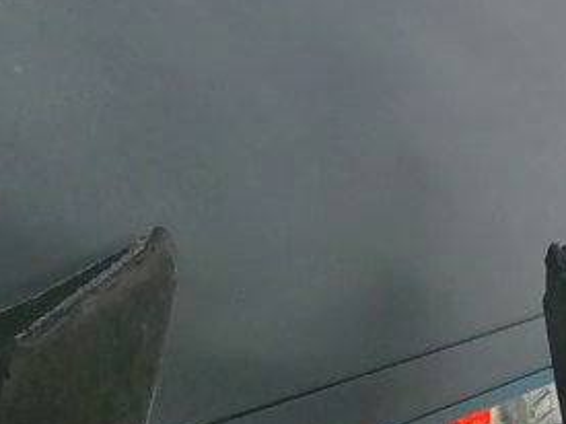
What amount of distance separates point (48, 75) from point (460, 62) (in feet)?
0.333

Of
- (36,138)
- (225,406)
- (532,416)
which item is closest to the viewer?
(36,138)

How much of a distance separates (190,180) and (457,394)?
9.2 centimetres

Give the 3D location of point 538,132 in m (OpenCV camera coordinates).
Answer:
(0.071, -0.022, 0.217)

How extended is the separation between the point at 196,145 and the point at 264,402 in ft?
0.193

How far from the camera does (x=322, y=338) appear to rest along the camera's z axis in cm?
18.9

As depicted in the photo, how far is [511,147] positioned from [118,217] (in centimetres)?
10.7

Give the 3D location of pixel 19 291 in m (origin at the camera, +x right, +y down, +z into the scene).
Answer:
(-0.048, 0.014, 0.158)

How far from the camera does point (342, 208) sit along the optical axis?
190 millimetres

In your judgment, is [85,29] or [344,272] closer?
[85,29]

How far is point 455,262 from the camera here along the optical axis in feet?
0.677

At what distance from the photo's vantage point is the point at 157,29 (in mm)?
167

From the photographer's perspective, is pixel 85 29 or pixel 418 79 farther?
pixel 418 79

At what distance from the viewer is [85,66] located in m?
0.161

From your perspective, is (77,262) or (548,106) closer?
(77,262)

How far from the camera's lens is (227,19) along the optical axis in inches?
6.82

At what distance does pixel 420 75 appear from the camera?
0.648ft

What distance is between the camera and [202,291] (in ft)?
0.573

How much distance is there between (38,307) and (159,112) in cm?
6.4

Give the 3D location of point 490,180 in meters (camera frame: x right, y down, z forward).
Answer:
(0.056, -0.008, 0.211)

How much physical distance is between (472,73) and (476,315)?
64 mm

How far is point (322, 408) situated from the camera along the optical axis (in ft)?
0.622

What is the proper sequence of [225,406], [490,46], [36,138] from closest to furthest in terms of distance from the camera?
[36,138], [225,406], [490,46]
